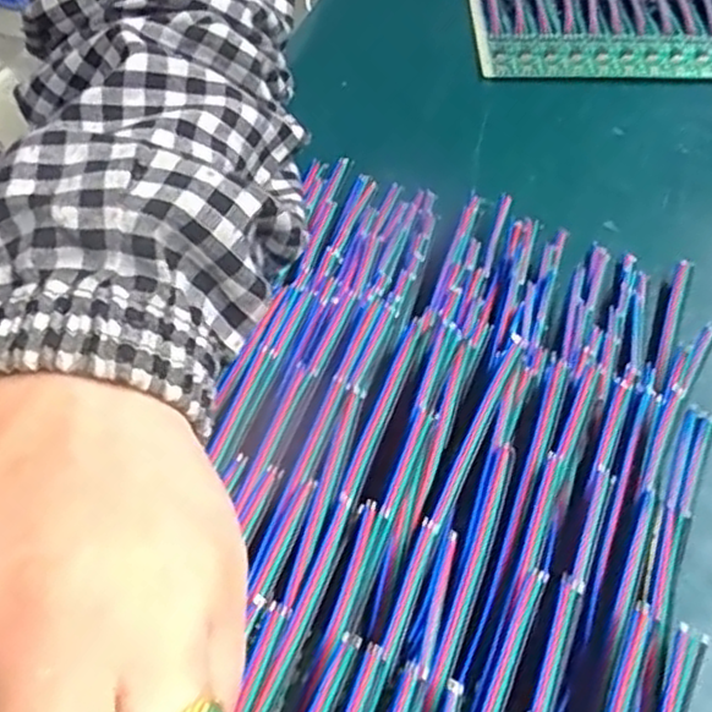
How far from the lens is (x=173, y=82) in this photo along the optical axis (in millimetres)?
248

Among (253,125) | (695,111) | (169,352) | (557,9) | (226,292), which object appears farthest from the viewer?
(557,9)

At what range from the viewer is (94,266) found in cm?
20.0

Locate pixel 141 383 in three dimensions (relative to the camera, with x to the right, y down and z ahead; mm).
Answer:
(-52, 6, 188)

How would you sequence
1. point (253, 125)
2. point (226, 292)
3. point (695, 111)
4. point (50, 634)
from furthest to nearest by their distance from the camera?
point (695, 111) > point (253, 125) > point (226, 292) > point (50, 634)

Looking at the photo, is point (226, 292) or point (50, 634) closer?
point (50, 634)

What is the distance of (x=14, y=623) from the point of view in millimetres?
133

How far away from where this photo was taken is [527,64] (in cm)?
34.8

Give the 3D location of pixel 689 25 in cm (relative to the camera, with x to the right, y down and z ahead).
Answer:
(16.1, -16.0, 36.2)

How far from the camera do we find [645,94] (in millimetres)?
342

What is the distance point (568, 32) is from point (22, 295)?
28.7 centimetres

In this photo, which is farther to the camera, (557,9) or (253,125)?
(557,9)

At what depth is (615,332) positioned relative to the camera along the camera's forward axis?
10.31 inches

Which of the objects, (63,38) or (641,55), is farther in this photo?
(641,55)

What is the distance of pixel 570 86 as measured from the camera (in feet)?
1.124

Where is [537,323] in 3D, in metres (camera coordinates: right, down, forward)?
(0.062, -0.012, 0.264)

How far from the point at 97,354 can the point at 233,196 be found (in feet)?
0.189

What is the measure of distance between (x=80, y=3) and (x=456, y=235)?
0.520 feet

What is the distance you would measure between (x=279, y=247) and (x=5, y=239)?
0.077 metres

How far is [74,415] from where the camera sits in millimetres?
172

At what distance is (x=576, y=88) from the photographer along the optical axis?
0.343 metres

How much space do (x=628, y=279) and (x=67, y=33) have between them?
222 millimetres

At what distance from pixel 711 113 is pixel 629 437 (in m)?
0.183
